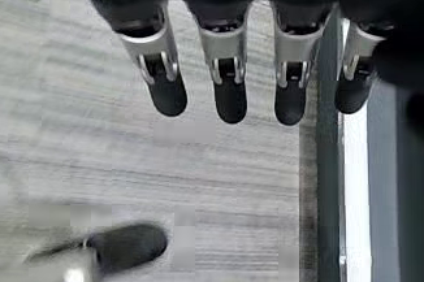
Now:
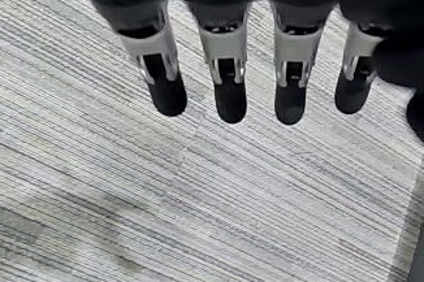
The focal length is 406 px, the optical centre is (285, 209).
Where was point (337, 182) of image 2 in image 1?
hidden
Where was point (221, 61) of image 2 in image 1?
on the gripper
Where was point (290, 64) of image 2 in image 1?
on the gripper
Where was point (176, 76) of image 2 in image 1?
on the gripper
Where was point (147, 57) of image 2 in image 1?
on the gripper
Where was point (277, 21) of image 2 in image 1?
on the gripper
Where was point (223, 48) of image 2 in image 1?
on the gripper
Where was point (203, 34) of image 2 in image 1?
on the gripper
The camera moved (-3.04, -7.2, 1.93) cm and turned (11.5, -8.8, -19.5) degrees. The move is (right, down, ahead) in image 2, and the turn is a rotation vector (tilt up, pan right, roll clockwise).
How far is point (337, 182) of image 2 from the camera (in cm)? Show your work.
Same point in image 1: hidden, so can't triangulate
Depth by eye: about 74.5 cm
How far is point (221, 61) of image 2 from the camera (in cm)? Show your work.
Same point in image 1: it moves with the camera, so can't triangulate
Depth by eye: about 17.0 cm
